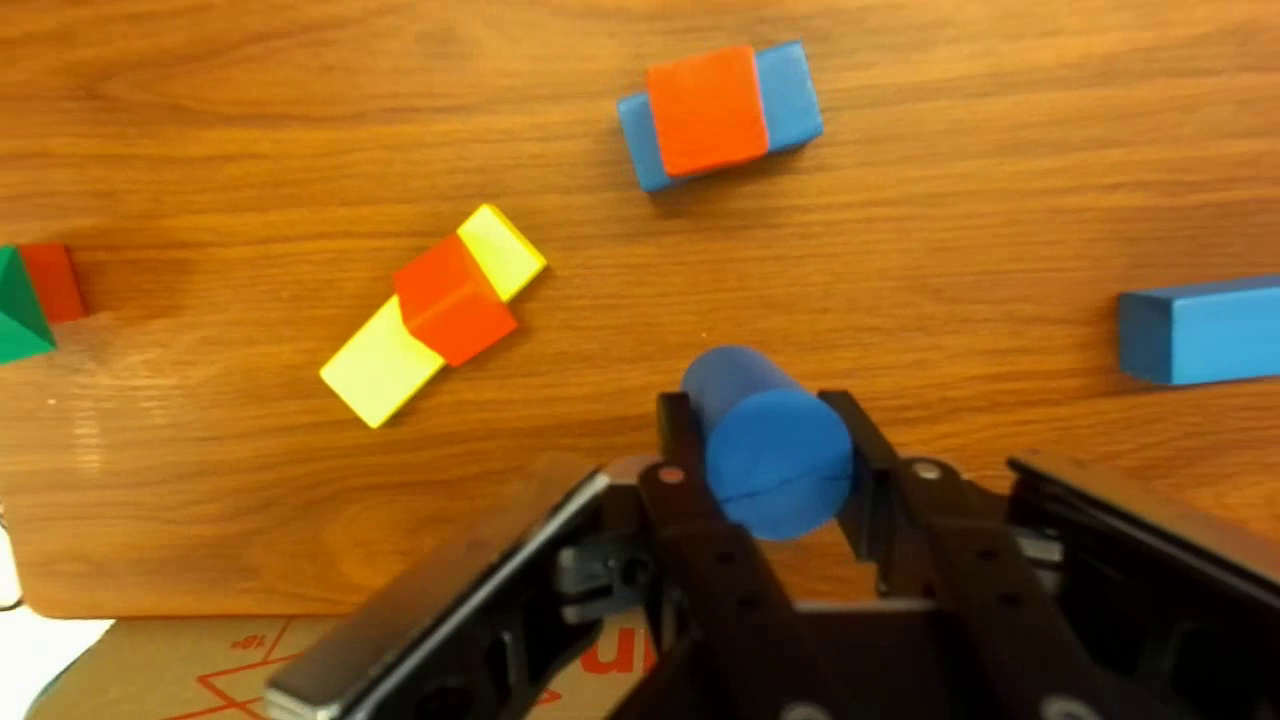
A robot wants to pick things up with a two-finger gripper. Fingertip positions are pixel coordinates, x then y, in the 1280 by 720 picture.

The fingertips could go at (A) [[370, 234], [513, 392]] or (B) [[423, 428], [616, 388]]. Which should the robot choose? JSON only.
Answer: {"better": "A", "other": "misses"}

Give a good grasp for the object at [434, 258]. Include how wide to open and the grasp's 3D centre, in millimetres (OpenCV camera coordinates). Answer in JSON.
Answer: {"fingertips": [[408, 212], [531, 367]], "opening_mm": 72, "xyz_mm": [-64, -27, 274]}

